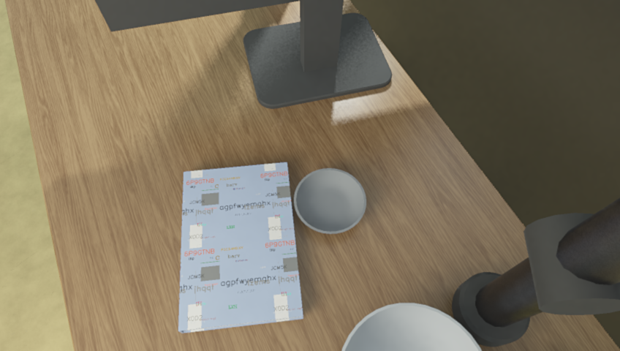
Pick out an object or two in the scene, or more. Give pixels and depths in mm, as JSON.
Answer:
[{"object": "book", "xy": [237, 248], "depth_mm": 520}, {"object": "monitor", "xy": [281, 46], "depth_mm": 696}, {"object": "bowl", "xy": [330, 200], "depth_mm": 567}]

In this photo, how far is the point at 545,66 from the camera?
0.800m

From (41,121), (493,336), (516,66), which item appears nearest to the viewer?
(493,336)

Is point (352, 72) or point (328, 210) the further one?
point (352, 72)

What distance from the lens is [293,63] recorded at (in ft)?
2.222

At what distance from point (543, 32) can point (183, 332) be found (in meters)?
0.785

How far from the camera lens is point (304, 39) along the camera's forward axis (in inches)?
24.03

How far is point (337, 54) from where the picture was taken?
2.145ft

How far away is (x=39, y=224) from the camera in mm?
1200

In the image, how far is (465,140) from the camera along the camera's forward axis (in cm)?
112.5

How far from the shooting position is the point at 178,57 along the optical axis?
0.695 m

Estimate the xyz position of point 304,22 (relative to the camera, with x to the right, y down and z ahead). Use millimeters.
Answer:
(-8, -213, 582)

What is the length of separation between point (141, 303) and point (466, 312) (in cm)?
37.9

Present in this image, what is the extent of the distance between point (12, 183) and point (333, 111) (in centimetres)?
112.5

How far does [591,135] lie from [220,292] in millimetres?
707

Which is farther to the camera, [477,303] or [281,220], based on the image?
[281,220]

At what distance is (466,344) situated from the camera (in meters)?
0.446

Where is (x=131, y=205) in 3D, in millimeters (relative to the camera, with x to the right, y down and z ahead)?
(-240, 40, 565)
